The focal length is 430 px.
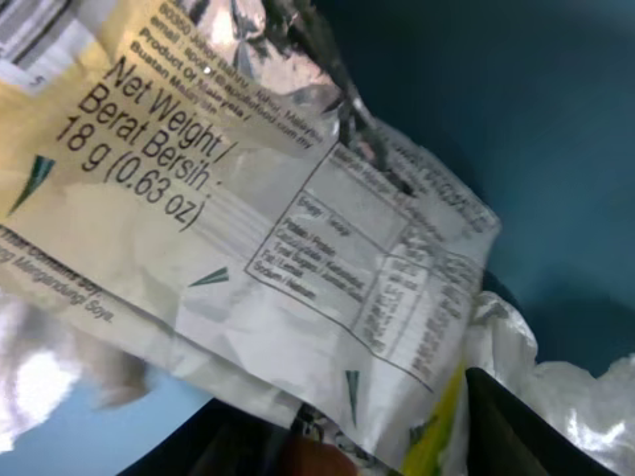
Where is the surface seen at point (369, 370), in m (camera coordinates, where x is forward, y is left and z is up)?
(0.074, -0.009, -0.023)

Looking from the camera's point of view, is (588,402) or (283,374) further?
(588,402)

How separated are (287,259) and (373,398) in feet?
0.092

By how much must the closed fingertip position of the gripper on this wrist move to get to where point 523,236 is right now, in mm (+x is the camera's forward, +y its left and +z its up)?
(6, -42, 34)

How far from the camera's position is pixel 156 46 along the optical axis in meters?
0.066

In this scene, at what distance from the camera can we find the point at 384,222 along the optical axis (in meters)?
0.082

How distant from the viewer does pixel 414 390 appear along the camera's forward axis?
7.6 centimetres

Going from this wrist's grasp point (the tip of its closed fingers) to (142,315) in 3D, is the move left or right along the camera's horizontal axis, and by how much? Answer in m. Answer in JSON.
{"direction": "left", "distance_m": 0.034}

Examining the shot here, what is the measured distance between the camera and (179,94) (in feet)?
0.226

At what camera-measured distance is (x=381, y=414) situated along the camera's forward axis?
0.238 ft

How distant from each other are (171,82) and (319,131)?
25 mm

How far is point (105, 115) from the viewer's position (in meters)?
0.066

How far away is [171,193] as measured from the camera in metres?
0.069

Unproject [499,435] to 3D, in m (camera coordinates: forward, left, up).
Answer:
(0.067, -0.030, -0.032)

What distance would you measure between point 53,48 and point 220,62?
22 mm

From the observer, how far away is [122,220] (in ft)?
0.222

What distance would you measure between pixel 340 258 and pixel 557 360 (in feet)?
0.241

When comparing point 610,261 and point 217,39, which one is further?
point 610,261

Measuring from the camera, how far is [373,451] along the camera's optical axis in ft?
0.230

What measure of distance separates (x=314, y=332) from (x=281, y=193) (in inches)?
0.94

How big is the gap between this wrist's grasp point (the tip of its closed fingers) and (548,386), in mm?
49

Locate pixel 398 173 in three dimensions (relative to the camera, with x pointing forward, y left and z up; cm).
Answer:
(8.4, -1.6, 1.3)

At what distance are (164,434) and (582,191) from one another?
11.6 centimetres
